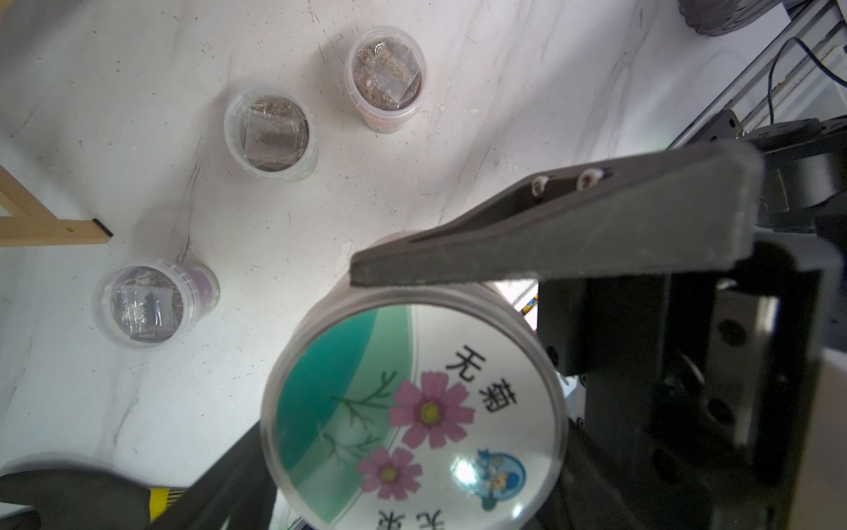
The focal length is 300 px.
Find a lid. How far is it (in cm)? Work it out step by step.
Pixel: (413, 414)
Endpoints: (262, 418), (564, 414)
Apparent size = sqrt((564 - 262)^2 + (418 - 414)^2) = 302 px
Physical size: about 7.8 cm
Distance from the camera = focal length * physical size / apparent size = 300 * 7.8 / 302 = 7.7 cm
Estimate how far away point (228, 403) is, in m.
0.31
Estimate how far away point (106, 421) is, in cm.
29.1
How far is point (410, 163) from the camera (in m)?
0.32
